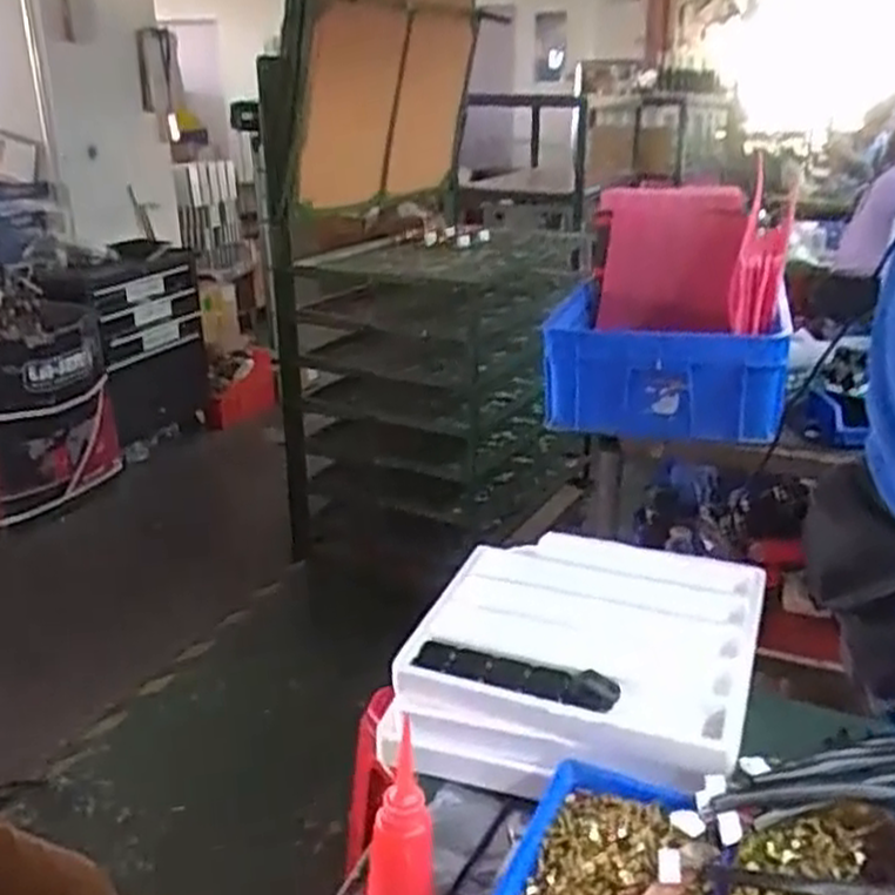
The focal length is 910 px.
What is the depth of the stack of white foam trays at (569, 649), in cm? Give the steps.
Edge pixels: (390, 666), (755, 666)
Real size: about 36.1 cm
Size in the image = 755 - 390 = 365 px
Distance from the camera = focal length * real size / size in the image = 910 * 36.1 / 365 = 90.0 cm
